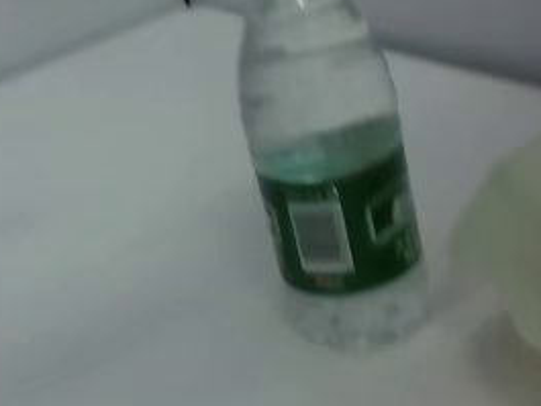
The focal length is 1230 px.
The scene depth at pixel (70, 309) is 59.0 cm.
Along the camera's viewing axis, pixel (382, 249) is 48.6 cm out.
The camera is separated from pixel (229, 364) by 52.1 cm.
The picture puts pixel (354, 174) at a depth of 47.1 cm.
Of pixel (490, 368) and pixel (476, 164), nearest the camera position is pixel (490, 368).
The depth of pixel (137, 129) is 77.8 cm.
